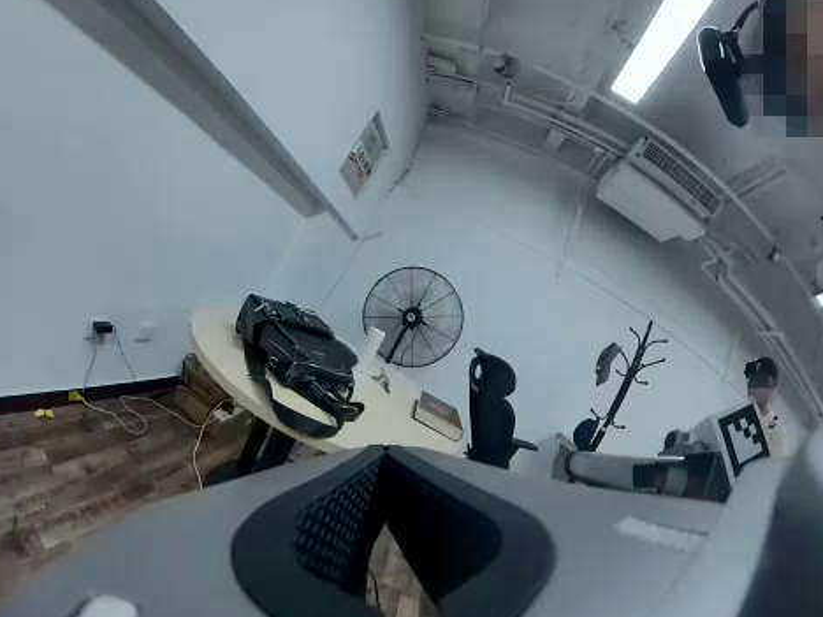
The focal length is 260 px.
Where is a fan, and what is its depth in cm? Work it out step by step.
Location: (415, 306)
Endpoints: (389, 273), (438, 360)
Span in the image = √((438 − 389)² + (360 − 273)²) = 100 px
True span ≈ 75.5 cm
Distance = focal length × true span ÷ span in the image = 260 × 75.5 ÷ 100 = 196.3 cm
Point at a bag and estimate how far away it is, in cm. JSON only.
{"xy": [285, 338], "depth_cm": 56.8}
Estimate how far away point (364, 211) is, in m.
2.08
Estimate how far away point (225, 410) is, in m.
1.25
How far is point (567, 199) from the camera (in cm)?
203.4
